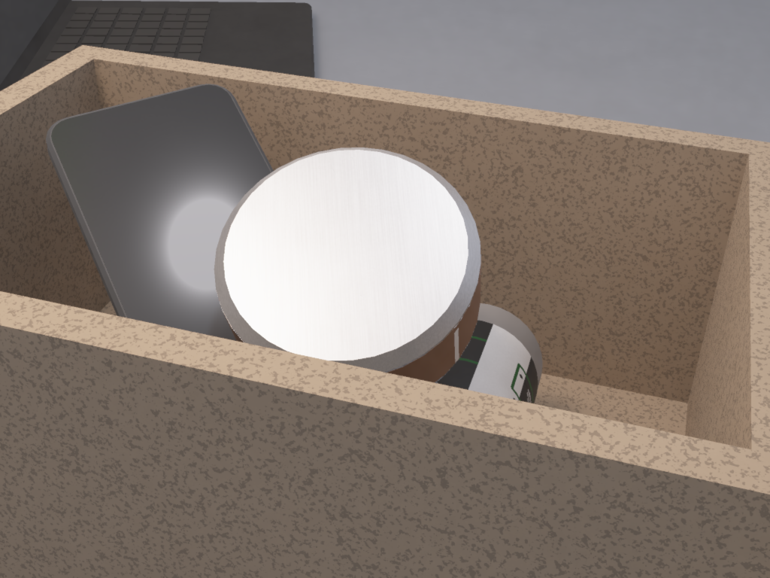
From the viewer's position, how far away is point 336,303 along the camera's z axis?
11.98 inches

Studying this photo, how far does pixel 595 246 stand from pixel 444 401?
0.611ft

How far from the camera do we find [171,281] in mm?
346

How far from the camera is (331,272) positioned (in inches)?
12.19

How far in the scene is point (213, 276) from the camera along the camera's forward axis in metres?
0.35

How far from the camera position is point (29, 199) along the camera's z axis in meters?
0.41

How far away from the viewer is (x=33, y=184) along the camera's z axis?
0.41 m

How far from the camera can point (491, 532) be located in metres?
0.25

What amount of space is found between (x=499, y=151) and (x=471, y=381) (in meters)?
0.10

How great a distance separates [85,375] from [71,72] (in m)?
0.20

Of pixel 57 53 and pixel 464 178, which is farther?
pixel 57 53

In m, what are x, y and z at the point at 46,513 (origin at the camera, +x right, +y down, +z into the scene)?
(-0.100, 0.066, 0.296)

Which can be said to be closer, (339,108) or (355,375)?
(355,375)

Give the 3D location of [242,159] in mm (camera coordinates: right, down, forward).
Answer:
(-54, -49, 377)

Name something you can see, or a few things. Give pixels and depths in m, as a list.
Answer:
- can [353,263]: 0.311 m

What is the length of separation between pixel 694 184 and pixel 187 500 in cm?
22.5

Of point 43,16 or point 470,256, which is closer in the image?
point 470,256

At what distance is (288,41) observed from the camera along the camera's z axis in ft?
2.59
